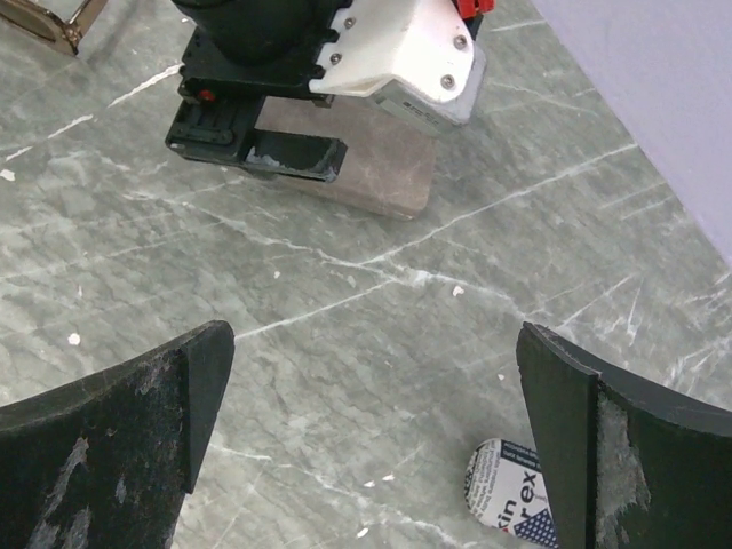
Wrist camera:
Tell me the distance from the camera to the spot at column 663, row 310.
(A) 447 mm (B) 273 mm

(A) 447 mm

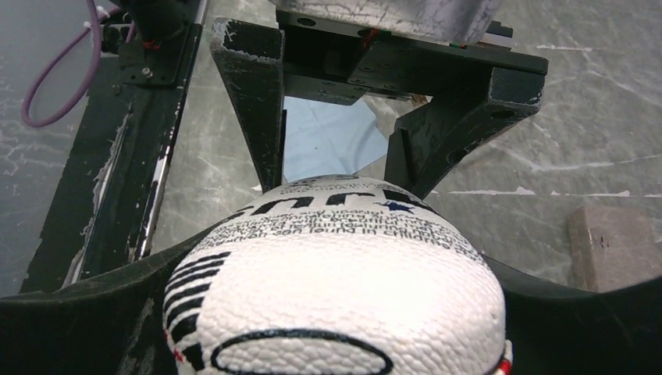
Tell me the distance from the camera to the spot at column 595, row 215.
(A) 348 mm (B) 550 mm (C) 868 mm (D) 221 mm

(A) 348 mm

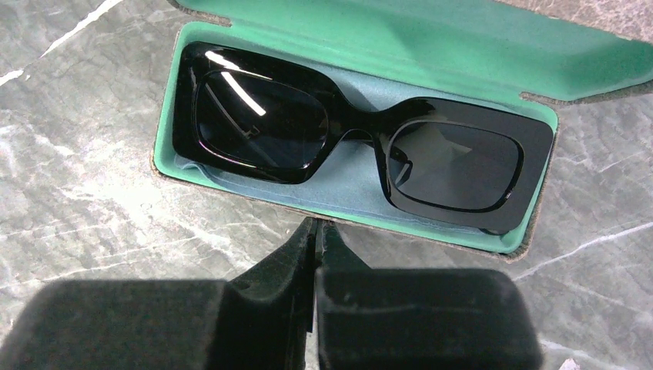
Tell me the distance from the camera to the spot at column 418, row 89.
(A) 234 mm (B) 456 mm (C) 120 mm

(C) 120 mm

